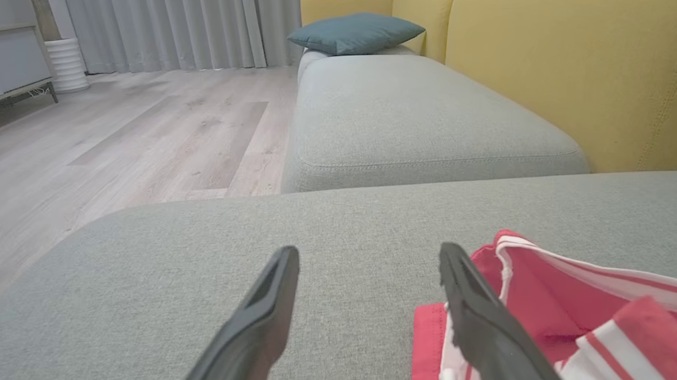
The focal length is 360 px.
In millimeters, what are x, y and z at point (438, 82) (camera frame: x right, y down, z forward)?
(275, -292, 988)

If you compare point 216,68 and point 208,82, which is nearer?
point 208,82

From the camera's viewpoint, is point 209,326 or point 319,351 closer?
point 319,351

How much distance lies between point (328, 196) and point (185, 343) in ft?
0.768

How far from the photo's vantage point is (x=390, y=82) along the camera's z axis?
986mm

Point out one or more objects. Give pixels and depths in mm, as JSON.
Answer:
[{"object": "teal pillow", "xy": [353, 31], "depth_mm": 1625}, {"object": "mustard-yellow upholstered backrest", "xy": [631, 56], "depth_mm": 575}, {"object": "pale wood plank floor", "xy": [81, 143], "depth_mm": 1797}]

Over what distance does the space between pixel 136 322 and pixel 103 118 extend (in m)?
2.330

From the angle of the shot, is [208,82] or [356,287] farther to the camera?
[208,82]

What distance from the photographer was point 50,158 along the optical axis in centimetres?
165.0

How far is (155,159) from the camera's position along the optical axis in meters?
1.574

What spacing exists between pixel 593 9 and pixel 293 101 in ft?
6.218

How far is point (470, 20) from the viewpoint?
1.266 meters

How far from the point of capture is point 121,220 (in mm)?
416

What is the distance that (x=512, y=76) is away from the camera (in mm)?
965

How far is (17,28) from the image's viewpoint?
230.6cm

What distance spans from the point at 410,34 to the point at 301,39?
0.515 meters

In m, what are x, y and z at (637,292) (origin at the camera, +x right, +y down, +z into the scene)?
(0.151, 0.051, 0.162)

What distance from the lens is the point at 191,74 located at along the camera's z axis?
11.097 ft
